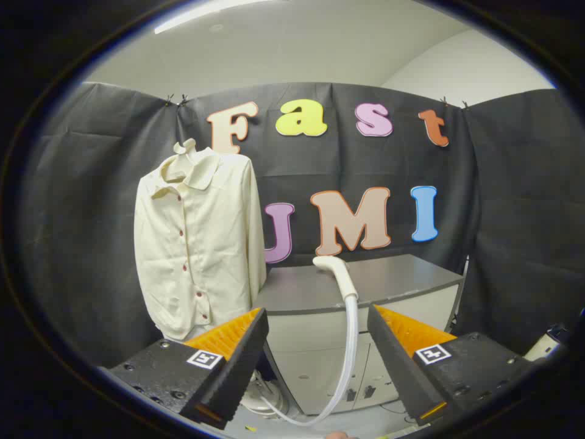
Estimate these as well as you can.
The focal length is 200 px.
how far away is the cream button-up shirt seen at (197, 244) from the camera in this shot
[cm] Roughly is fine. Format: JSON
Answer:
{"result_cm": 44}
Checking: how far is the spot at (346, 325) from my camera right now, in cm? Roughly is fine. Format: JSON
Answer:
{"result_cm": 35}
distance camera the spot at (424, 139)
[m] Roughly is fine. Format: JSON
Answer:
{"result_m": 0.74}
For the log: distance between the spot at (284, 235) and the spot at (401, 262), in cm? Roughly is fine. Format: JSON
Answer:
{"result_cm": 48}
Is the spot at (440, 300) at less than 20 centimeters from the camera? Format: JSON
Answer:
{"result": false}
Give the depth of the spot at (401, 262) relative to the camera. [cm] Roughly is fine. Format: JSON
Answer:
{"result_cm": 56}
